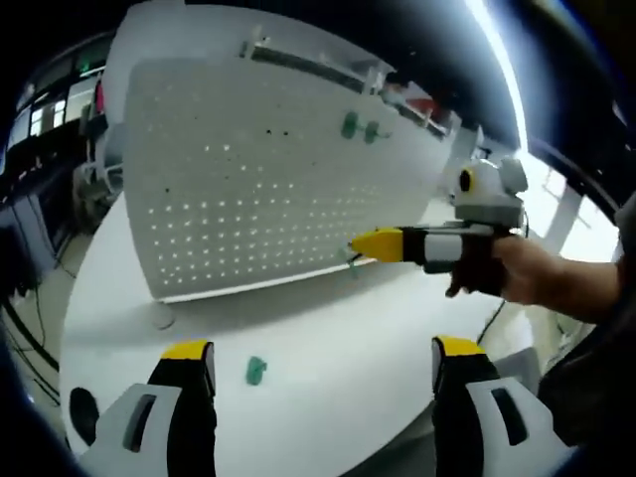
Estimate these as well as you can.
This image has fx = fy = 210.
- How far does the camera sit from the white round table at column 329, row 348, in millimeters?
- Roughly 322mm from the viewpoint.
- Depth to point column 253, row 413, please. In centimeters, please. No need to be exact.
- 20cm, roughly.
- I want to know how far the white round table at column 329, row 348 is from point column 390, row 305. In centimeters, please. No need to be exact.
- They're about 19cm apart.
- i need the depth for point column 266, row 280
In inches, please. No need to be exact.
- Close to 16in.
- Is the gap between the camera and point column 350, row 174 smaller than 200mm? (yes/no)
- no
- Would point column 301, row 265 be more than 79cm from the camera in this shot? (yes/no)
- no
